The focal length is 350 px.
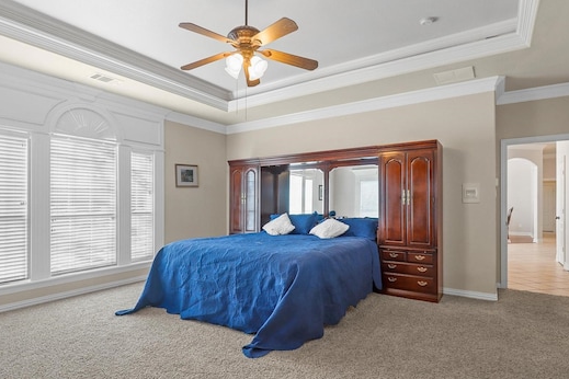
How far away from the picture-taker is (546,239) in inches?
409

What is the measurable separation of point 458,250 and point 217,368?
131 inches

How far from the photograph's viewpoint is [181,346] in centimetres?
278

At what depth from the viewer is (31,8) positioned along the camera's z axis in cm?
301

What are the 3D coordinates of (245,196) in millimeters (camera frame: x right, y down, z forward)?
(-666, 123, 5777)

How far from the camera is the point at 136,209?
16.7ft

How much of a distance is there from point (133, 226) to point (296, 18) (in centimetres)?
363

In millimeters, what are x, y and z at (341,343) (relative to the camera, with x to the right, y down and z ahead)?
(468, 1270, 2826)

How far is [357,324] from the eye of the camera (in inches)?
128

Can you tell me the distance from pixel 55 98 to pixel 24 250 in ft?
5.98

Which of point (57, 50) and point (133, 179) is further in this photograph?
point (133, 179)

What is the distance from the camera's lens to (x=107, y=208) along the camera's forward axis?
4721mm

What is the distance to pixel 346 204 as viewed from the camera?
5.03 m

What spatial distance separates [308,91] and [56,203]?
11.4ft

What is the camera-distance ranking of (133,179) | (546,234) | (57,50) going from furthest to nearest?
1. (546,234)
2. (133,179)
3. (57,50)

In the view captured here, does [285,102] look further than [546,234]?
No

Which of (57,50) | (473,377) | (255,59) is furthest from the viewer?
(57,50)

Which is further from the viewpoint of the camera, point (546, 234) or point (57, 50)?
point (546, 234)

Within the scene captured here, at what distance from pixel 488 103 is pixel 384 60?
1.37 m

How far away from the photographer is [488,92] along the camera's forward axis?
13.8 feet

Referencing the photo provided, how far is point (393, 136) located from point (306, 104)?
1339mm

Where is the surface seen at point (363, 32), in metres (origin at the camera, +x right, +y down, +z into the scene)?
(0.78, -1.56, 3.49)

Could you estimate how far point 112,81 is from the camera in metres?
4.22
